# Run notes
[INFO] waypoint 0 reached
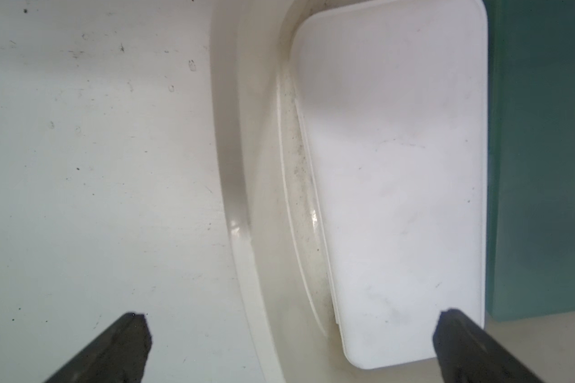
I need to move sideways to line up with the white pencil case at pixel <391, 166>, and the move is 4.9 centimetres right.
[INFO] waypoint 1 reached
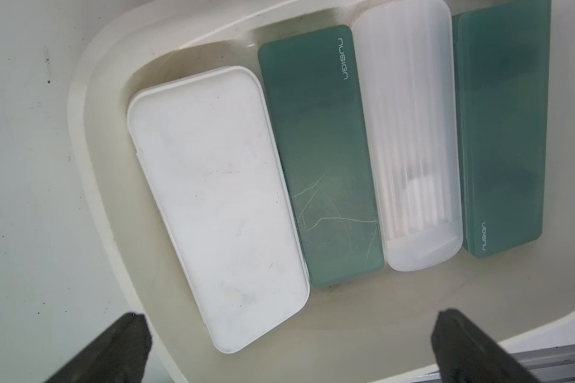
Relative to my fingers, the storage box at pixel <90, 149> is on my left.
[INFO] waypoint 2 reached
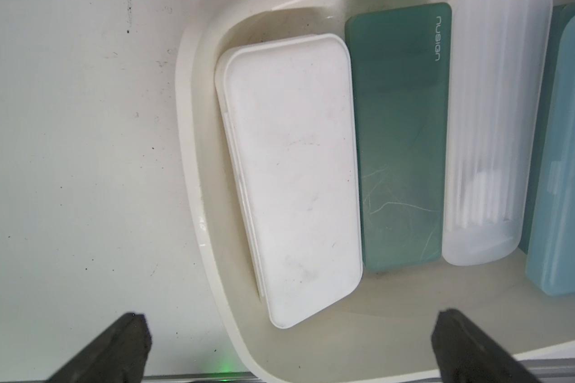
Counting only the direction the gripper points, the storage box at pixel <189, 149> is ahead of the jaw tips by 8.4 centimetres.
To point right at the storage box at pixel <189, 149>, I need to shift 5.7 centimetres left and 1.6 centimetres up.
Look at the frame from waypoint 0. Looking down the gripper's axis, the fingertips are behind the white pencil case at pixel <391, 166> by 7.3 centimetres.
